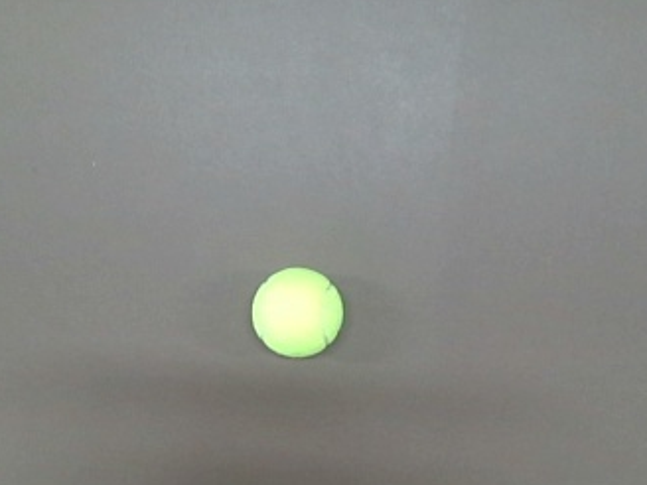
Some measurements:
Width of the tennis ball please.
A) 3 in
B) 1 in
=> A
